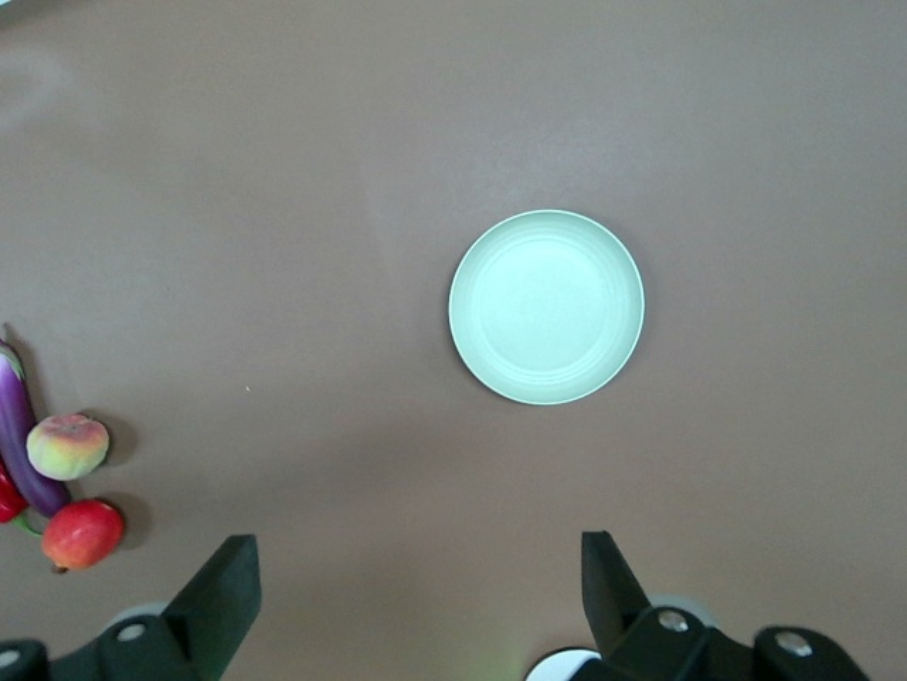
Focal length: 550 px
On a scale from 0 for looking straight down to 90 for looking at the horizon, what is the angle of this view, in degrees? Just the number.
9

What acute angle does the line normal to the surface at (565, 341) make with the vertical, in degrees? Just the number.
3

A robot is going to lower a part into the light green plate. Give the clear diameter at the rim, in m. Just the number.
0.204

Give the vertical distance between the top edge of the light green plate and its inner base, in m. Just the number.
0.017

